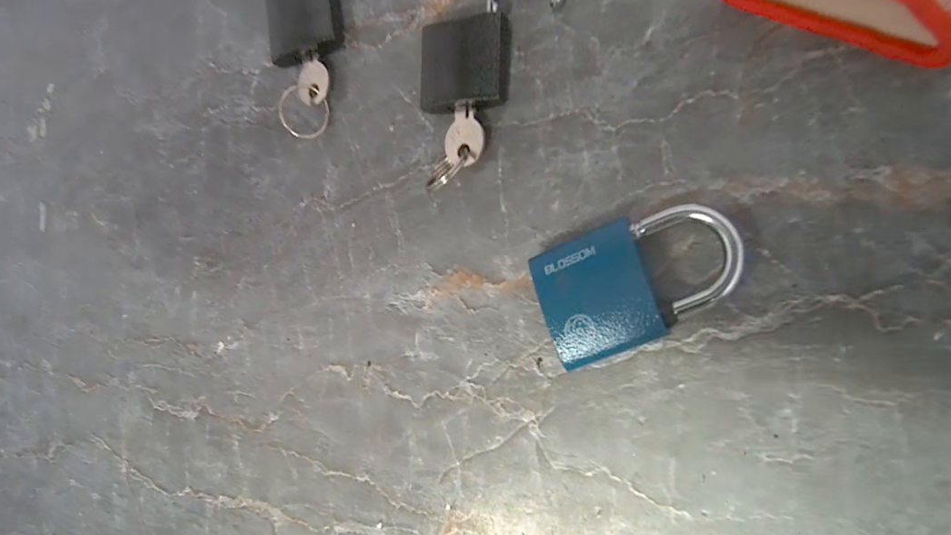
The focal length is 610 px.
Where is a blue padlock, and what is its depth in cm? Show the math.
Pixel: (608, 315)
Endpoints: (544, 316), (740, 237)
Span in the image = sqrt((740 - 544)^2 + (316 - 237)^2) = 211 px
Physical span ≈ 6.1 cm
Distance = focal length * physical span / span in the image = 610 * 6.1 / 211 = 17.6 cm
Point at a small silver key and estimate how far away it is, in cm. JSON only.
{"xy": [463, 142], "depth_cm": 22.1}
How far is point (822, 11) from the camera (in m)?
0.166
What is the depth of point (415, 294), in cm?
23.8
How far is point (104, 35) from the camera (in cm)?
32.6
